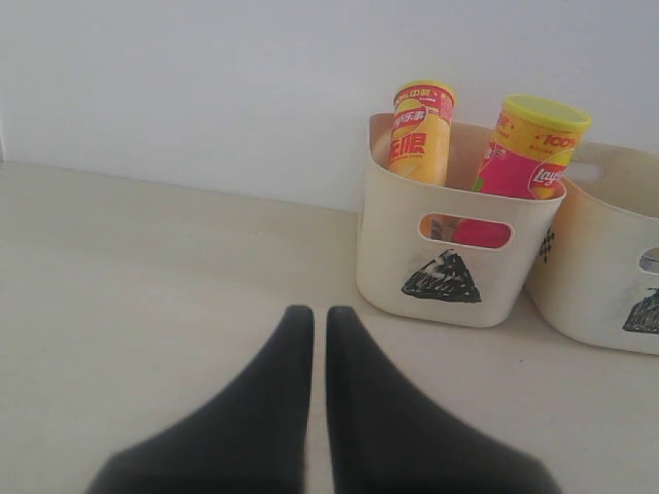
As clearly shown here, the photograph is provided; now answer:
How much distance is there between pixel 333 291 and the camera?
498 mm

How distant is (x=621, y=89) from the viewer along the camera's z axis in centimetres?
59.9

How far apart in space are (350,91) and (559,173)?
271 millimetres

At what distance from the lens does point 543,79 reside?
596 millimetres

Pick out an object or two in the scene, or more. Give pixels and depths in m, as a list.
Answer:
- triangle bin [390,257]: 0.454 m

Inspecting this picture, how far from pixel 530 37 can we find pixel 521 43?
0.44 inches

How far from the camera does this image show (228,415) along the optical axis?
6.9 cm

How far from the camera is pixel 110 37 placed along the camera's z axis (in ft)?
1.947

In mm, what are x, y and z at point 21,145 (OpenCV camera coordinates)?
(-395, -101, 661)

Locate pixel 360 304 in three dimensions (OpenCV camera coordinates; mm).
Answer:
(32, 77, 487)

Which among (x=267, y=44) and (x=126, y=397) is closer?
(x=126, y=397)

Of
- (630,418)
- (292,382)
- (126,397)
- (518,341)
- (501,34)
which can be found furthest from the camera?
(501,34)

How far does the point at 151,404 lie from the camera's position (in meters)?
0.348

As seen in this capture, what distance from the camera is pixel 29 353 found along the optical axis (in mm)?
376

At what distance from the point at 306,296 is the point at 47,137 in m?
0.417

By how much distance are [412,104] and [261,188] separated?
22.9cm

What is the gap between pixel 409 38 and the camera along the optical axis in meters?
0.578

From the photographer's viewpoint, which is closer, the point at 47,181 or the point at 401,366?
the point at 401,366
